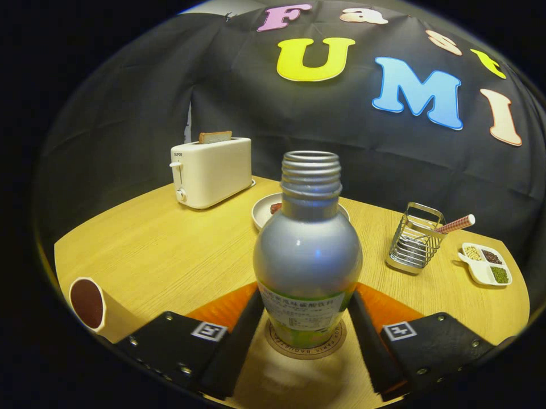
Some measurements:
Operator: Estimate the distance between the camera and the white plate at [265, 210]. Give it in centimeters. Round it. Answer in a sentence.
Robot: The camera's distance to the white plate at [265, 210] comes out to 43 cm.
Operator: So how much further back is the surface at [355, 182] than the silver bottle at [307, 250], then in centimeters? Round it. Answer in a sentence.
Robot: The depth of the surface at [355, 182] exceeds that of the silver bottle at [307, 250] by 48 cm.
Operator: Looking at this photo, what's the depth of the surface at [456, 209] in centimeters? Round it. Answer in a sentence.
Robot: The camera is separated from the surface at [456, 209] by 37 cm.
